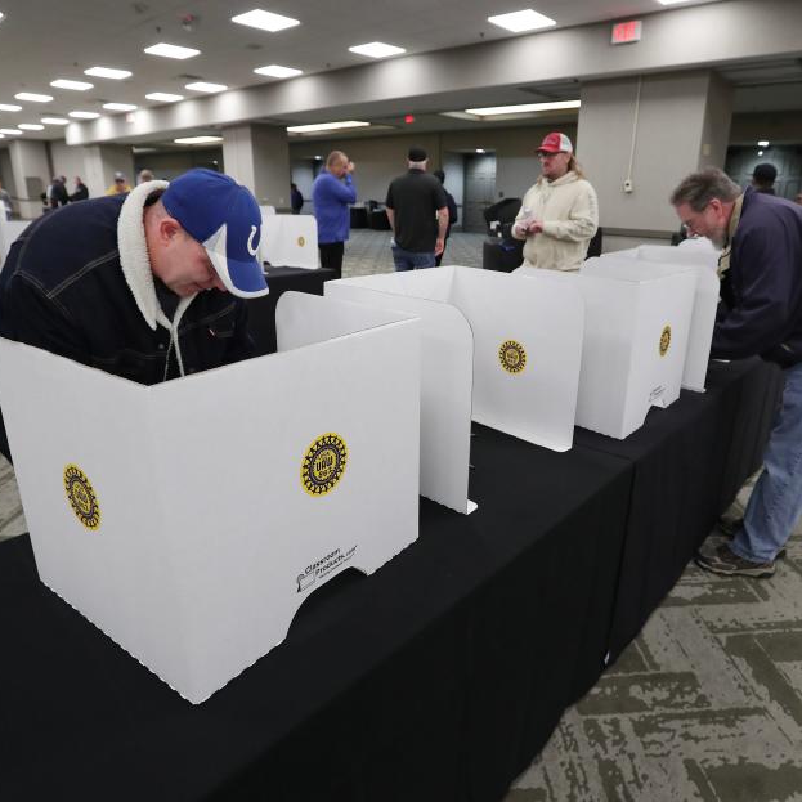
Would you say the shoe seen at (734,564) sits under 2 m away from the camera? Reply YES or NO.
NO
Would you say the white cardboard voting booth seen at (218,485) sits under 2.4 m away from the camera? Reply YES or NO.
YES
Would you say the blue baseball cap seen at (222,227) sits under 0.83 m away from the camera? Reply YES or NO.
NO
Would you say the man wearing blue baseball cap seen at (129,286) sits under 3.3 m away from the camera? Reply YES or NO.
YES
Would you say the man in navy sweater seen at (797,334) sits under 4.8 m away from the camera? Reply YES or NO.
YES
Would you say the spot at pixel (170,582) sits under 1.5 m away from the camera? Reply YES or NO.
YES
